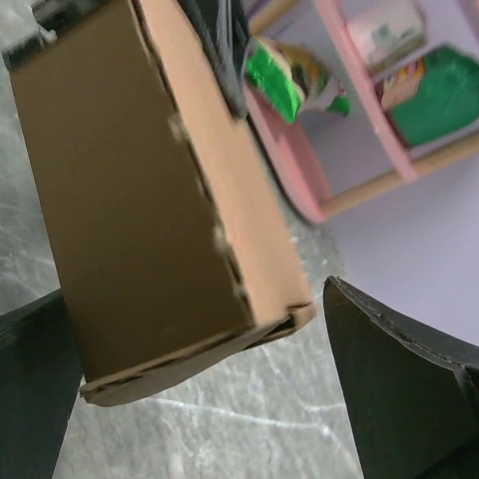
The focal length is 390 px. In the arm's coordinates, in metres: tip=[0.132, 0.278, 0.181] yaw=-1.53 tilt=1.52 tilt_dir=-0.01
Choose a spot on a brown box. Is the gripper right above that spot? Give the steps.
Brown box: at (181, 273)
Going straight down, the gripper lands at: (12, 375)
Offset right in the picture ≈ -0.041 m (measured in the arm's xy plane; from this camera angle, the point appears right of the landing spot)
Offset up in the picture ≈ -0.025 m (measured in the arm's xy plane; from this camera angle, the point appears above the landing spot)
Picture right, in the arm's axes = (cos(yaw), sin(yaw)) = (cos(-1.53), sin(-1.53)) = (0.041, -0.999)
Picture up, in the arm's axes = (-sin(yaw), cos(yaw)) = (0.999, 0.041)
Move = offset right × picture right + offset up × picture up = -0.041 × (0.041, -0.999) + (-0.025) × (0.999, 0.041) = (-0.027, 0.040) m
Target = tip + move = (0.132, 0.278) + (-0.027, 0.040) = (0.105, 0.318) m
Length of the move = √((-0.027)² + 0.040²) = 0.048 m
Lined up (within 0.02 m)? 0.048 ≥ 0.02, so no
